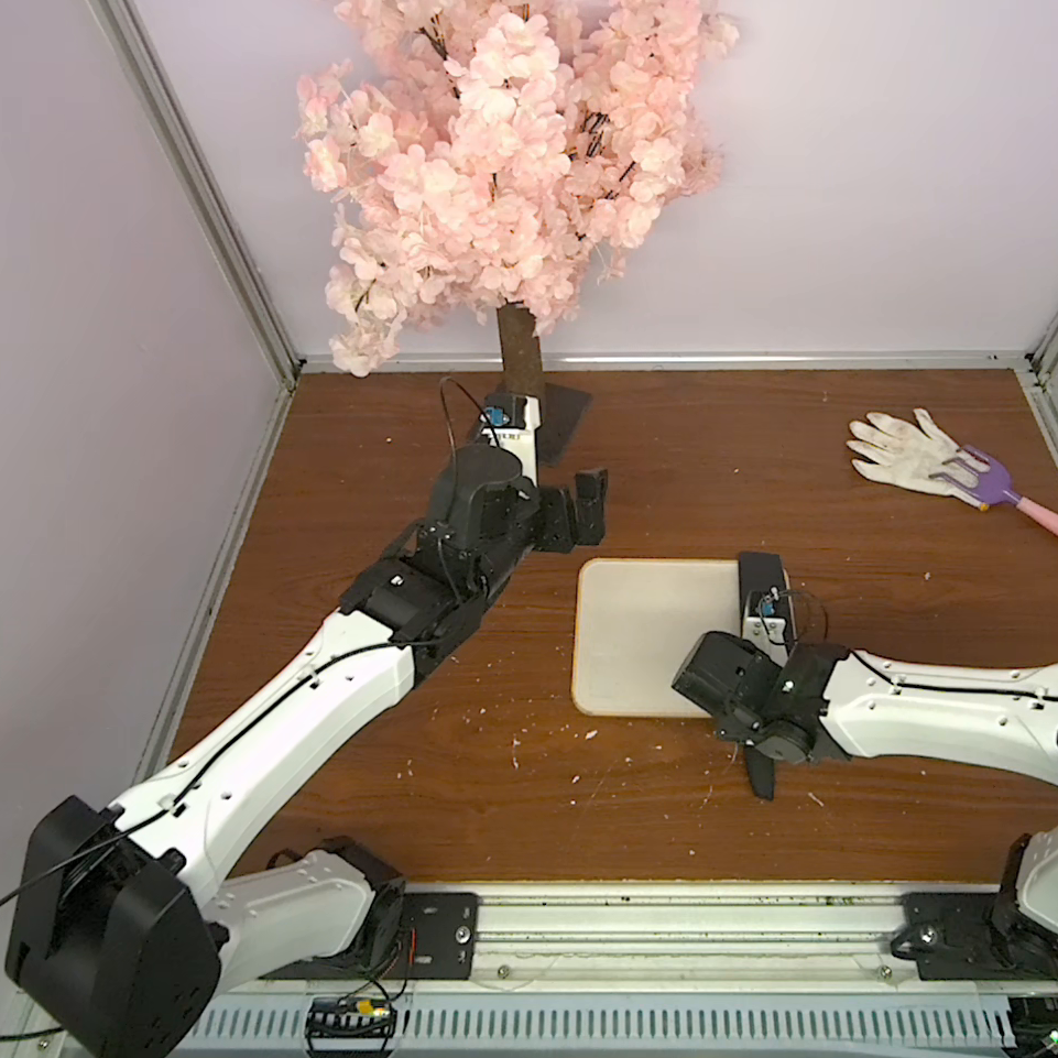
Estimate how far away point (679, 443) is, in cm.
115.6
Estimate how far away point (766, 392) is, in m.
1.22
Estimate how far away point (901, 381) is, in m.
1.22
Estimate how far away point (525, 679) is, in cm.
92.1
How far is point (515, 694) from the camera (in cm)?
90.6
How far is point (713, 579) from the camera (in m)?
0.99
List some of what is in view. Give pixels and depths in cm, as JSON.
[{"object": "pink cherry blossom tree", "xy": [455, 189], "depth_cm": 63.3}, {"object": "purple pink toy rake", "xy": [994, 489], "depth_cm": 106.5}, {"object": "white work glove", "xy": [889, 448], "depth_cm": 112.3}]
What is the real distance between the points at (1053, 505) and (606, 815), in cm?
70.0
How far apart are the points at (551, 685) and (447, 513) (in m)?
0.41
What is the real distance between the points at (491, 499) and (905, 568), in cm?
63.4
